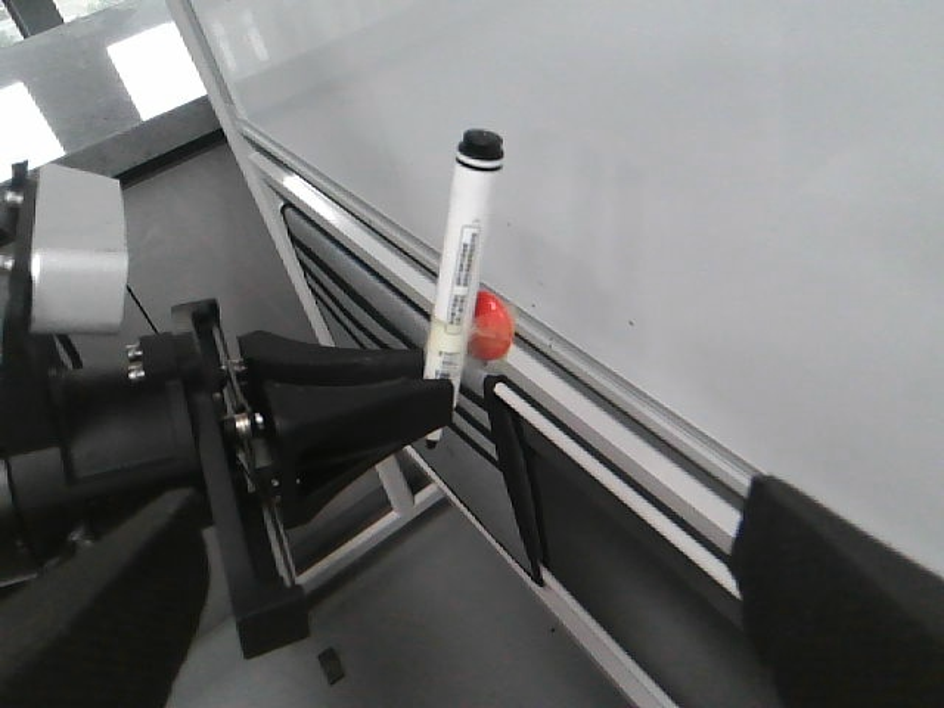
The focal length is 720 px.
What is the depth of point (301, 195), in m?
0.721
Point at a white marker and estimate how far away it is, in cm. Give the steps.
Pixel: (480, 154)
Opposite edges: (440, 262), (478, 269)
Size in pixels = √((478 − 440)² + (269 − 262)²) = 39 px
Physical size ≈ 1.3 cm
Depth = focal length × physical size ÷ size in pixels = 720 × 1.3 ÷ 39 = 24.0 cm
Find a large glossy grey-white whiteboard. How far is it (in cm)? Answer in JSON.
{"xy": [719, 202], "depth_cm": 24.9}
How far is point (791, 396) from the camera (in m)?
0.270
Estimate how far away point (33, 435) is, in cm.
20.8
